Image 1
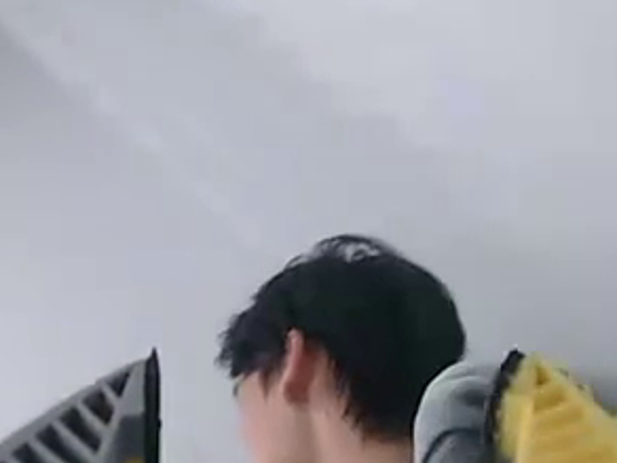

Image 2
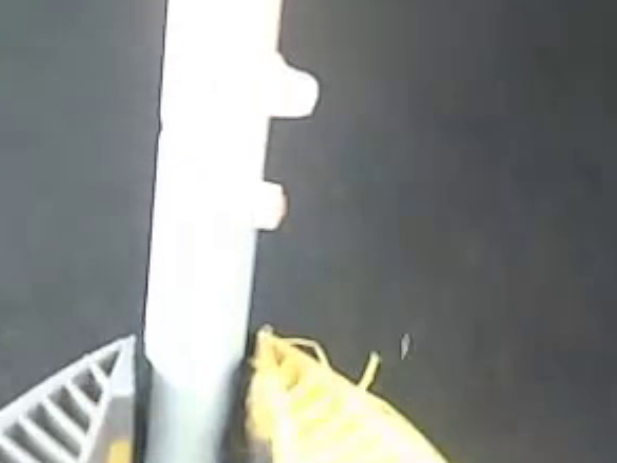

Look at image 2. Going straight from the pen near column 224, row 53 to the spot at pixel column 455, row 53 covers 0.18 m.
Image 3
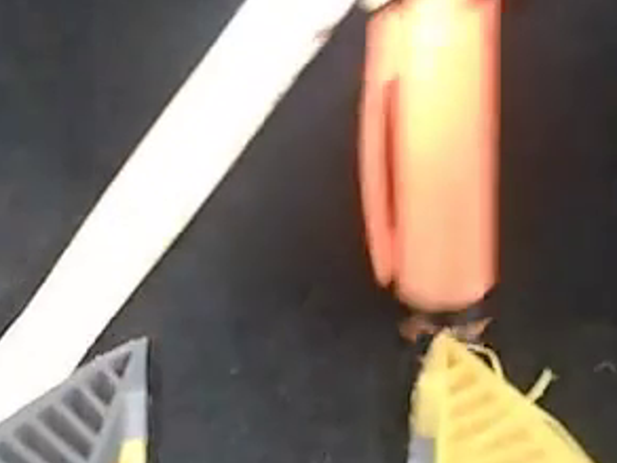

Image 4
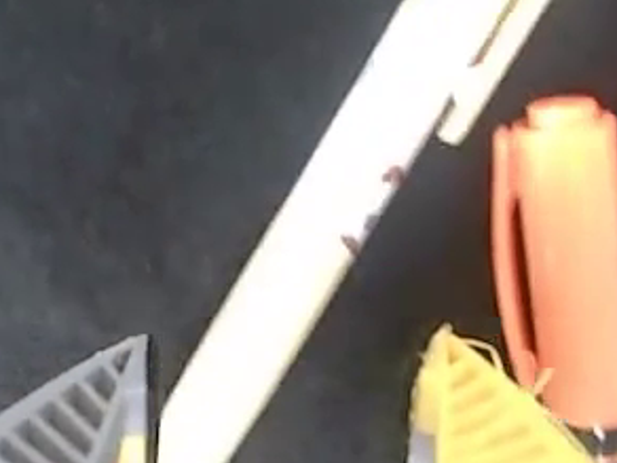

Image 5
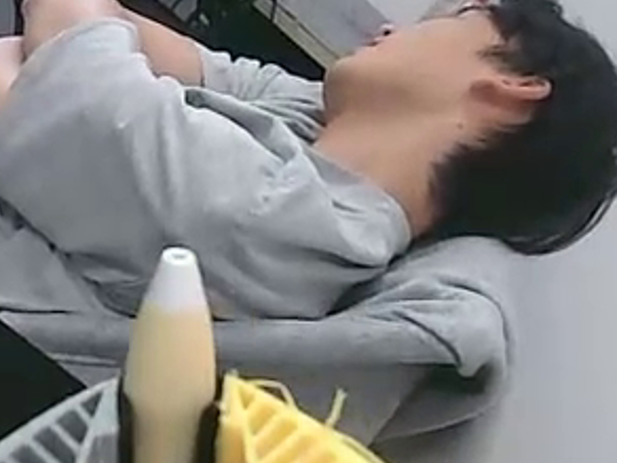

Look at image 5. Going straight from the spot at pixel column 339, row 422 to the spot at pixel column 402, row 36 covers 0.30 m.
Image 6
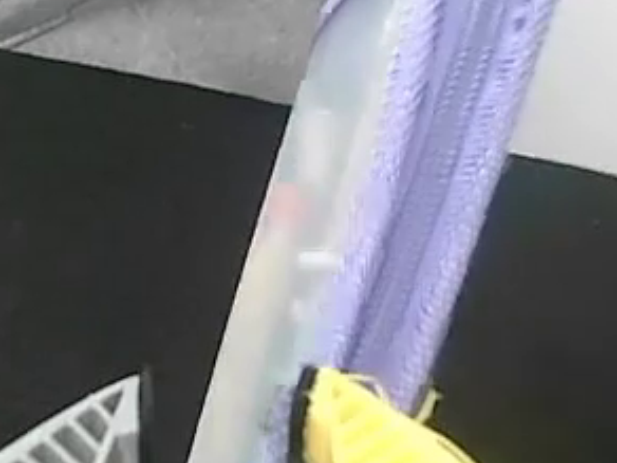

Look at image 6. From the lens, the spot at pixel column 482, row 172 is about 0.17 m away.
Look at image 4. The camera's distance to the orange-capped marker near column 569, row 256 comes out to 0.14 m.
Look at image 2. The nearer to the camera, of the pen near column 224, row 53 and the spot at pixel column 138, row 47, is the pen near column 224, row 53.
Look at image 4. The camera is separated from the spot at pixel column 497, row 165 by 0.14 m.
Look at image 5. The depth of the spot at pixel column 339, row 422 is 0.61 m.
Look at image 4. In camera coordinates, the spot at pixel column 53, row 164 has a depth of 0.14 m.
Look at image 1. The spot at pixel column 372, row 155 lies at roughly 1.22 m from the camera.
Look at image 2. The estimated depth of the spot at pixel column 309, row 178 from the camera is 0.30 m.
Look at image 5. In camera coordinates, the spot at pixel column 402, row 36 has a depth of 0.74 m.
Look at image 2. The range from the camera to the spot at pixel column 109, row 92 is 0.32 m.
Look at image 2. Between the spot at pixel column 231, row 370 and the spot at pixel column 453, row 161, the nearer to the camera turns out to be the spot at pixel column 231, row 370.
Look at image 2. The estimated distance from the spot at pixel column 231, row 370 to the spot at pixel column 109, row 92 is 0.20 m.
